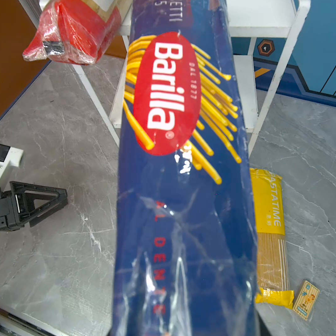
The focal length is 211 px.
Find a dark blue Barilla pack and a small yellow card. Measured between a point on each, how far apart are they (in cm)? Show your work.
Dark blue Barilla pack: pixel (179, 154), depth ≈ 7.4 cm
Small yellow card: pixel (305, 299), depth ≈ 40.5 cm
Gap in the image plane ≈ 32.0 cm
Depth gap = 40.5 − 7.4 = 33.1 cm
Distance = √(gap in the image plane² + depth gap²) = √(32.0² + 33.1²) = 46.0 cm
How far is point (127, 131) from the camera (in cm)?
8.2
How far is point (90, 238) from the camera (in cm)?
47.9
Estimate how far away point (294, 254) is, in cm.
45.3
